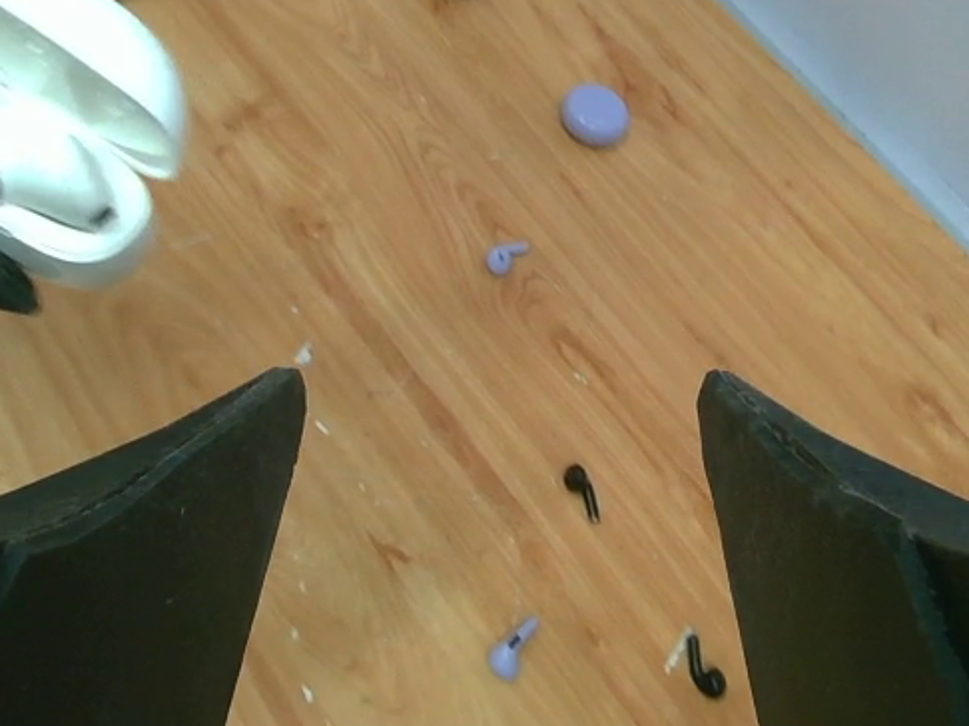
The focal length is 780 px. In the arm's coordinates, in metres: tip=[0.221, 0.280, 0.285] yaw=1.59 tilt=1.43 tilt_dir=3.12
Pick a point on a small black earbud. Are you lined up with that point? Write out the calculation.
Small black earbud: pixel (575, 477)
Spot straight below the gripper: (355, 617)
Offset right in the picture: about 0.109 m
Offset up in the picture: about 0.077 m
Picture right, in the arm's axes = (cos(yaw), sin(yaw)) = (cos(1.59), sin(1.59)) = (-0.019, 1.000)
Picture up, in the arm's axes = (-sin(yaw), cos(yaw)) = (-1.000, -0.019)
Move = offset right * picture right + offset up * picture up = 0.109 * (-0.019, 1.000) + 0.077 * (-1.000, -0.019) = (-0.079, 0.108) m
Target = tip + move = (0.221, 0.280) + (-0.079, 0.108) = (0.142, 0.388) m
Length of the move = sqrt((-0.079)^2 + 0.108^2) = 0.134 m
Lined up (within 0.02 m)? 0.134 >= 0.02, so no
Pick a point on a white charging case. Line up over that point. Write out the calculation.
White charging case: pixel (40, 38)
Spot straight below the gripper: (355, 617)
Offset right in the picture: about -0.083 m
Offset up in the picture: about 0.035 m
Picture right, in the arm's axes = (cos(yaw), sin(yaw)) = (cos(1.59), sin(1.59)) = (-0.019, 1.000)
Picture up, in the arm's axes = (-sin(yaw), cos(yaw)) = (-1.000, -0.019)
Move = offset right * picture right + offset up * picture up = -0.083 * (-0.019, 1.000) + 0.035 * (-1.000, -0.019) = (-0.033, -0.084) m
Target = tip + move = (0.221, 0.280) + (-0.033, -0.084) = (0.188, 0.196) m
Length of the move = sqrt((-0.033)^2 + (-0.084)^2) = 0.090 m
Lined up before moving (within 0.02 m)? 0.090 >= 0.02, so no
